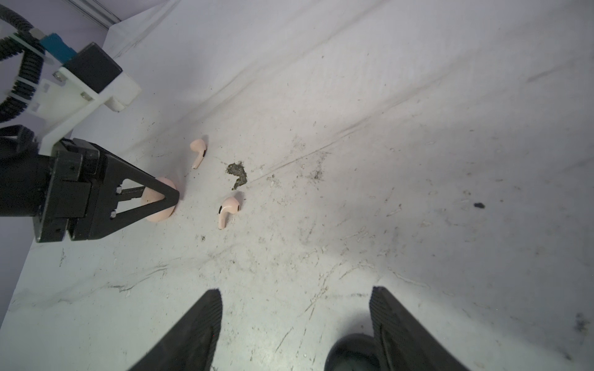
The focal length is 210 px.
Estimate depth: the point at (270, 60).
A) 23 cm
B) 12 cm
A
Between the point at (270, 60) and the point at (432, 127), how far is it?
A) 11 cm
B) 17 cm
B
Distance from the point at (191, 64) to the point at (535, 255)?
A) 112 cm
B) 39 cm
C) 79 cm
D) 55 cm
B
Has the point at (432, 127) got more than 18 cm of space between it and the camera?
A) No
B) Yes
A
